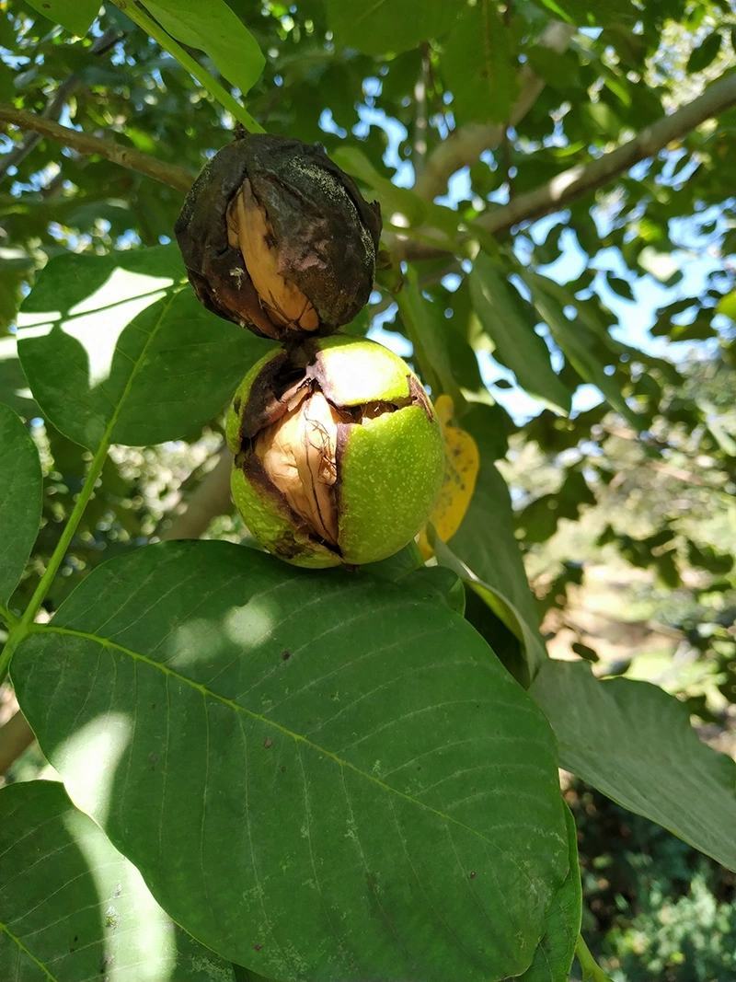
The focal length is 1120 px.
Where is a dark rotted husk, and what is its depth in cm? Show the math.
Location: (293, 234)
Edge pixels: (194, 182), (371, 289)
Apparent span = sqrt((371 - 194)^2 + (289 - 182)^2) = 207 px
Actual span: about 4.4 cm
Depth = focal length * actual span / apparent span = 1120 * 4.4 / 207 = 23.8 cm
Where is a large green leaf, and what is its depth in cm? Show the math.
Location: (128, 348)
Edge pixels: (19, 317), (237, 381)
Apparent span = sqrt((237 - 19)^2 + (381 - 317)^2) = 227 px
Actual span: about 5.7 cm
Depth = focal length * actual span / apparent span = 1120 * 5.7 / 227 = 28.1 cm
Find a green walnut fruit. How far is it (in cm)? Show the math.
Location: (335, 453)
Edge pixels: (319, 339), (349, 562)
Apparent span = sqrt((349 - 319)^2 + (562 - 339)^2) = 225 px
Actual span: about 4.7 cm
Depth = focal length * actual span / apparent span = 1120 * 4.7 / 225 = 23.4 cm
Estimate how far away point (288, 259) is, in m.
0.23
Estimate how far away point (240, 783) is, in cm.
21.9
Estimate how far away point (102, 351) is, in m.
0.28
